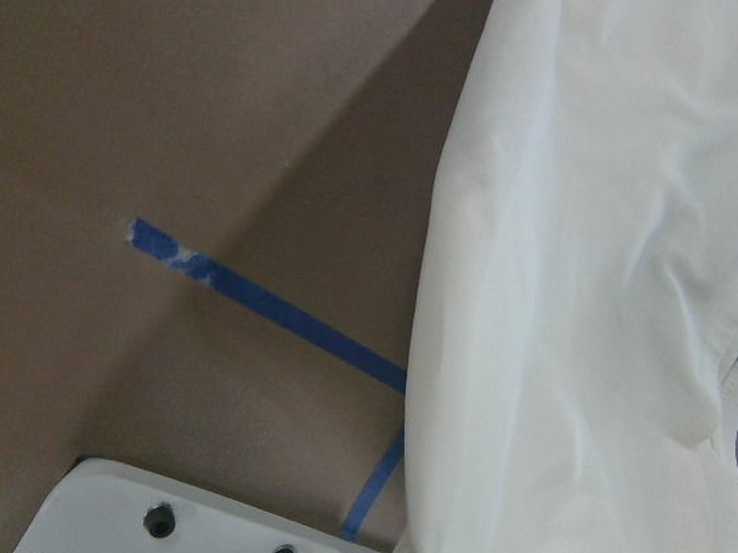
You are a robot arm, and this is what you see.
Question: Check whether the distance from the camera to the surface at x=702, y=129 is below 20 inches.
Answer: yes

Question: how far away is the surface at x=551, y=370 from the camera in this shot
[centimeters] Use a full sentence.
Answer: The surface at x=551, y=370 lies at roughly 31.1 centimeters from the camera.

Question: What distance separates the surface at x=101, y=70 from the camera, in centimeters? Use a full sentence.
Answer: The depth of the surface at x=101, y=70 is 20.9 centimeters.

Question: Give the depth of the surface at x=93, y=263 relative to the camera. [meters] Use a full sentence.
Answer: In camera coordinates, the surface at x=93, y=263 has a depth of 0.222 meters.

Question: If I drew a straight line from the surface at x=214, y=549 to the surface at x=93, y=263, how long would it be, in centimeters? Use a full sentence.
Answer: The distance of the surface at x=214, y=549 from the surface at x=93, y=263 is about 12.3 centimeters.

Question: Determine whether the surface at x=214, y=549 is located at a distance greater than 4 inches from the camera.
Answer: yes

